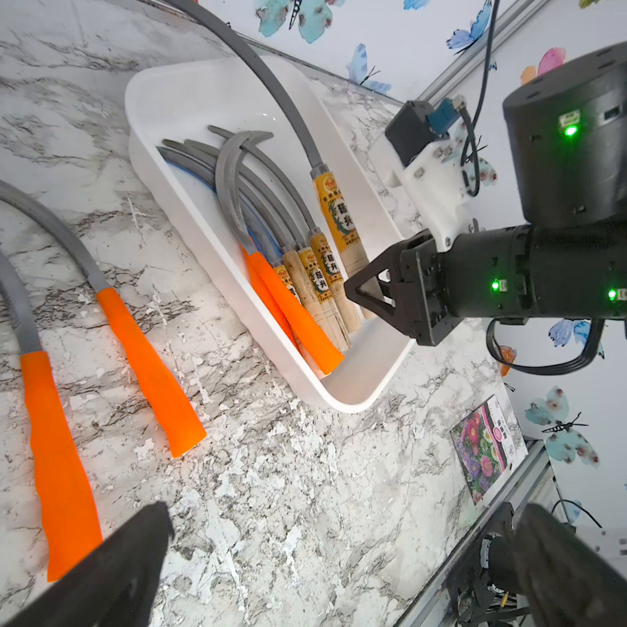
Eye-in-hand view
Question: Should the gripper move to the right or to the left in order to pull away from the white tray seen at (183, 96)? Return JSON.
Answer: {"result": "right"}

Question: The orange handle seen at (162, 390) must be brought in line with the gripper. Does it move left or right in the image? Return JSON.
Answer: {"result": "right"}

Question: In the image, going from the orange handle to the white tray seen at (183, 96), is the direction up or down? Return JSON.
Answer: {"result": "up"}

Question: Does a forward translation of 4 inches leave the gripper's fingertips short of the point level with the orange handle? Return JSON.
Answer: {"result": true}

